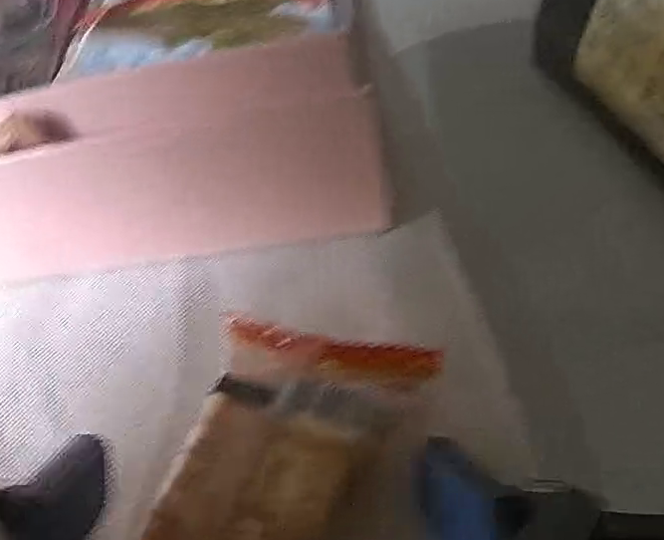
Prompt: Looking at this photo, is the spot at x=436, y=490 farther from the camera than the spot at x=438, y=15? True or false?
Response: false

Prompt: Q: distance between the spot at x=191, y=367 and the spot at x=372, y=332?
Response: 48 millimetres

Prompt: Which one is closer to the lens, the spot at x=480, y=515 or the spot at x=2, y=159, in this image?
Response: the spot at x=480, y=515

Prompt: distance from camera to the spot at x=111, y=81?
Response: 168 millimetres

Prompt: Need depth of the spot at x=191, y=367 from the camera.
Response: 191 millimetres

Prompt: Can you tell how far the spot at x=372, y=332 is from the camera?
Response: 190 millimetres

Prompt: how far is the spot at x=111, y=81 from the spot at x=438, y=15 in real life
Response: 1163 millimetres

